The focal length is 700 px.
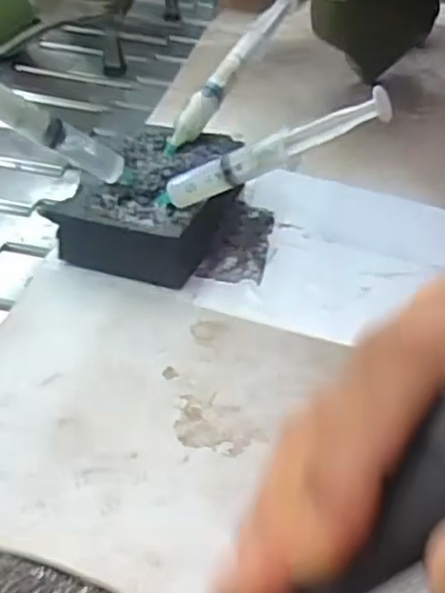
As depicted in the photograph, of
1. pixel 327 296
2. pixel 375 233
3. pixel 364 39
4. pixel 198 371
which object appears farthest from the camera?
pixel 364 39

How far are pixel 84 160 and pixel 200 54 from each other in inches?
14.36

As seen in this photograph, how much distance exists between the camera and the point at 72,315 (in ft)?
1.25

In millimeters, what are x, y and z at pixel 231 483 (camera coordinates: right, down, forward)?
(4, 83, 298)

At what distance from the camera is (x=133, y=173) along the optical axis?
443 mm

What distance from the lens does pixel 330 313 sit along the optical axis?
400mm

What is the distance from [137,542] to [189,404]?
0.08m

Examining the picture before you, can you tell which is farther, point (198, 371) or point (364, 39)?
point (364, 39)

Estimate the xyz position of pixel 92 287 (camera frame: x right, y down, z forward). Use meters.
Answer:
(-0.073, -0.003, 0.405)

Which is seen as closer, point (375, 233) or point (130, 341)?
point (130, 341)

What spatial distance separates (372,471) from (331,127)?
0.802ft

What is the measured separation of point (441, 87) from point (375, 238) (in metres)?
0.29

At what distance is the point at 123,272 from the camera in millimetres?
412

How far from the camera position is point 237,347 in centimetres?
37.0

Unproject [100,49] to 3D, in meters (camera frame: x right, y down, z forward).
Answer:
(-0.129, -0.257, 0.817)

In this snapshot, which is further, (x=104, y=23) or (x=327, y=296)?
(x=104, y=23)

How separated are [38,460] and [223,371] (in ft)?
0.34

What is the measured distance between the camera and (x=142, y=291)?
1.331 feet

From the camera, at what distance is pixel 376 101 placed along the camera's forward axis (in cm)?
33.7

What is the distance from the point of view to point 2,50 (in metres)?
0.81

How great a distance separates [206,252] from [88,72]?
47.8 centimetres

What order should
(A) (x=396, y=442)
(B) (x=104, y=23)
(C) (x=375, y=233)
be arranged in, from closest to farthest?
(A) (x=396, y=442), (C) (x=375, y=233), (B) (x=104, y=23)

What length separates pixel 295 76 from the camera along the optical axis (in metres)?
0.67
